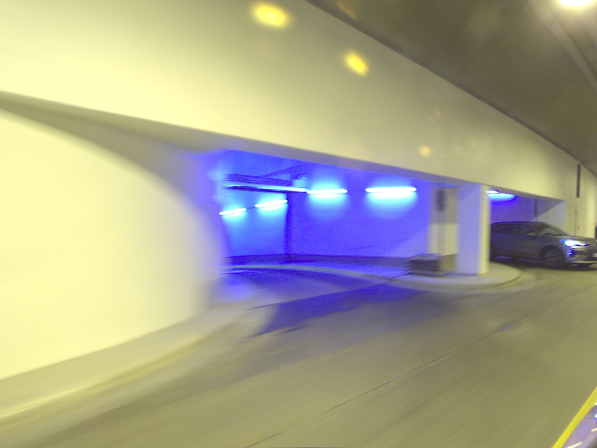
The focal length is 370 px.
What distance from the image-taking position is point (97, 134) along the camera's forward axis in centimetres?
394

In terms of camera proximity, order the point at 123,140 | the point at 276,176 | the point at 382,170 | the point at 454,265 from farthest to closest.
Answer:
the point at 276,176, the point at 454,265, the point at 382,170, the point at 123,140

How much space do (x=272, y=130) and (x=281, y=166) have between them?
7866 mm

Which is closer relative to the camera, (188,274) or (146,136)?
(146,136)

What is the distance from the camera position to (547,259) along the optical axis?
12296 millimetres

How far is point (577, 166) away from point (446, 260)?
11.3 metres

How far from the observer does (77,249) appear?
3.78m

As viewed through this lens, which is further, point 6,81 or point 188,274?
point 188,274

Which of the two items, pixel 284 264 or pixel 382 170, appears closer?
pixel 382 170

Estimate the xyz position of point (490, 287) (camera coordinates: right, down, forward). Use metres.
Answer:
(4.36, 1.38, 8.25)

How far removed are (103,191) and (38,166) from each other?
64 centimetres

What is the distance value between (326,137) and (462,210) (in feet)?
19.4

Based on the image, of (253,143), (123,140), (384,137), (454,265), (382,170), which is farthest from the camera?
(454,265)

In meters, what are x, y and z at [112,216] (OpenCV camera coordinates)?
(-2.03, -0.08, 4.11)

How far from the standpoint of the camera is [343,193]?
1270cm

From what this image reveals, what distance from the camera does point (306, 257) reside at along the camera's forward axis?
13.9 metres

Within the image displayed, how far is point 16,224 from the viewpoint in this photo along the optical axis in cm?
333

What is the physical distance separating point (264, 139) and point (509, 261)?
492 inches

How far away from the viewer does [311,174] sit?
13.7m

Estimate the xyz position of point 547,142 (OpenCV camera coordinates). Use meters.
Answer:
(9.07, -2.84, 13.18)

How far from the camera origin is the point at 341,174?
41.8 ft

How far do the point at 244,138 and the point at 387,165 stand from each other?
316 centimetres

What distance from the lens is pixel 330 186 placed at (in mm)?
13097
